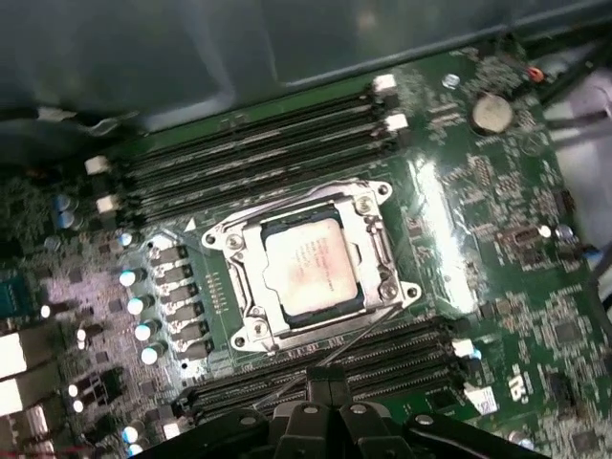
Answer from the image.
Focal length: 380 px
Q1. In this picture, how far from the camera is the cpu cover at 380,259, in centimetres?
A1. roughly 19.5cm

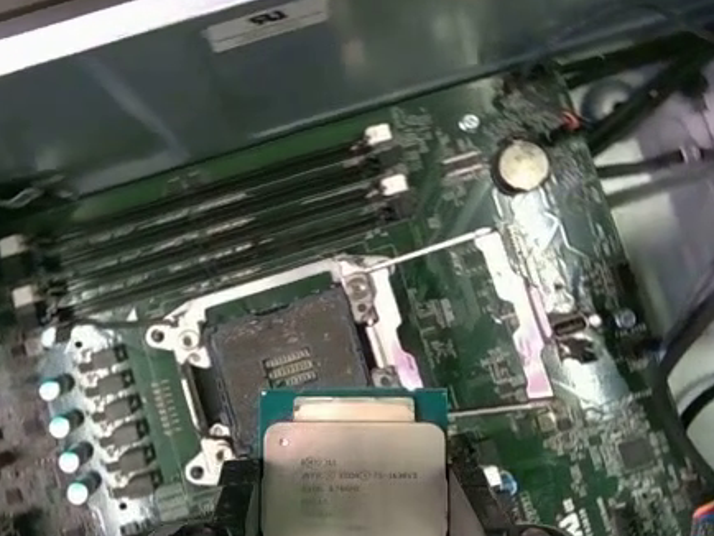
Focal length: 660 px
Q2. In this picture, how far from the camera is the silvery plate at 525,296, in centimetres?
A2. roughly 26.9cm

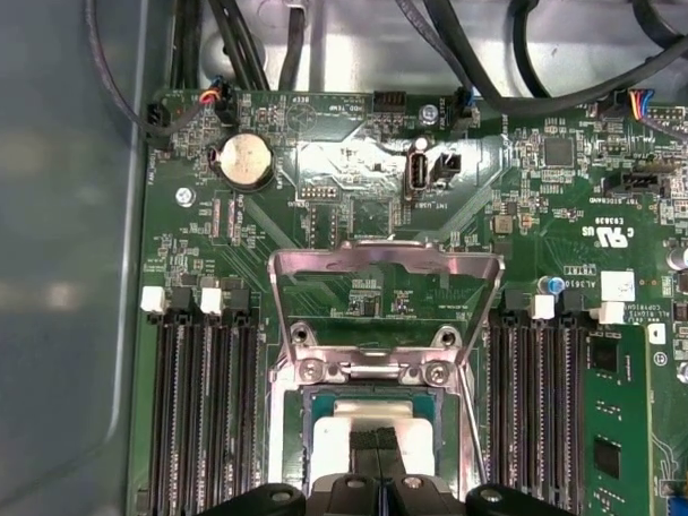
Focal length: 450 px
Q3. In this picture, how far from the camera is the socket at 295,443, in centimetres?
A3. roughly 16.4cm

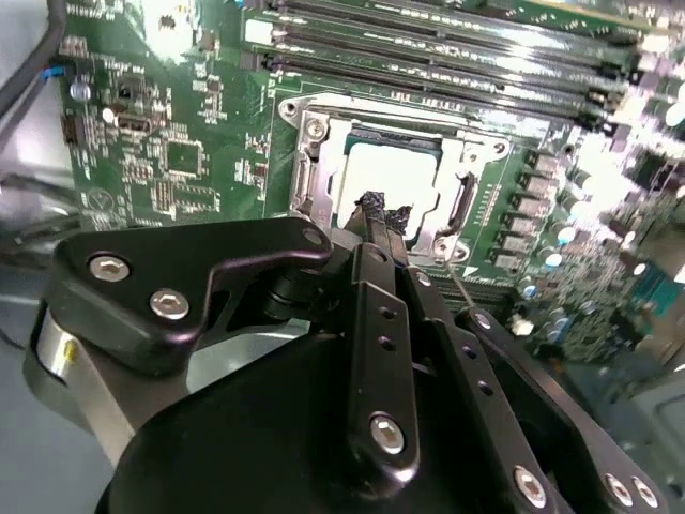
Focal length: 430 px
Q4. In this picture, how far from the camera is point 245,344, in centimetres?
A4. roughly 22.8cm

